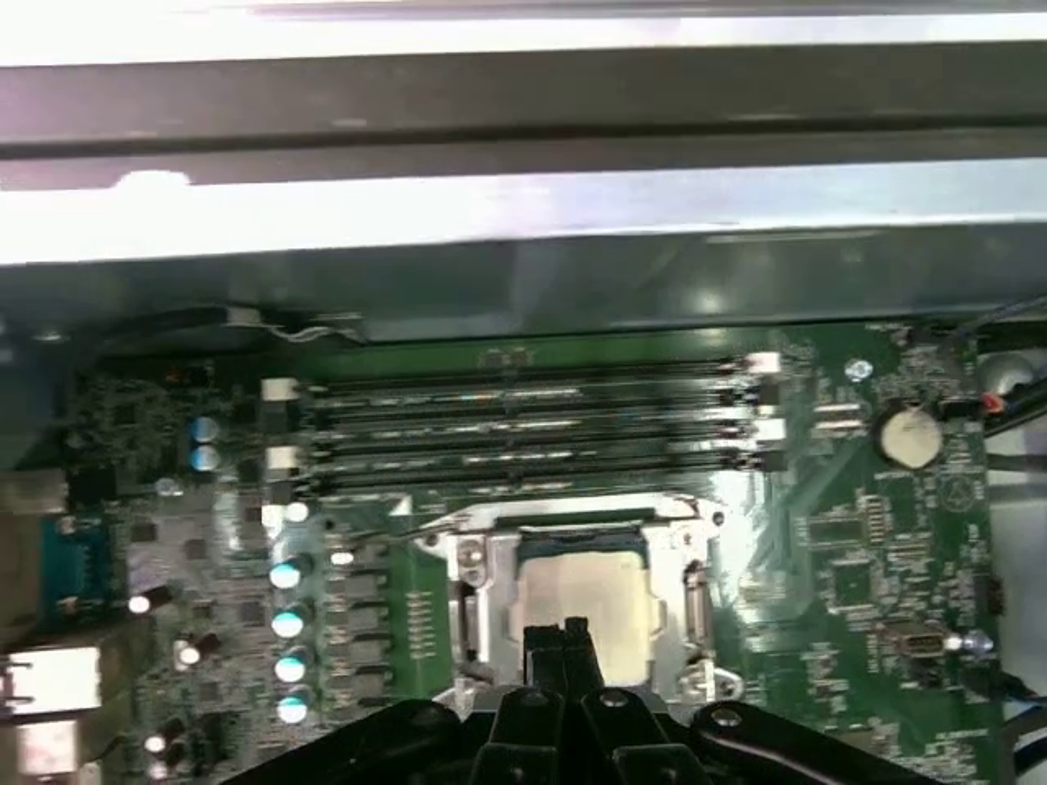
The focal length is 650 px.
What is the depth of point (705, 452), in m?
0.213
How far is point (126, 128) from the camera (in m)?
0.061
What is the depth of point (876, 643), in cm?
21.7
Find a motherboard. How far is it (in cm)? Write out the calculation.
Location: (314, 535)
Endpoints: (41, 551), (990, 553)
Apparent size = √((990 - 41)² + (553 - 551)²) = 949 px
Physical size ≈ 30.6 cm
Depth = focal length · physical size / apparent size = 650 · 30.6 / 949 = 21.0 cm
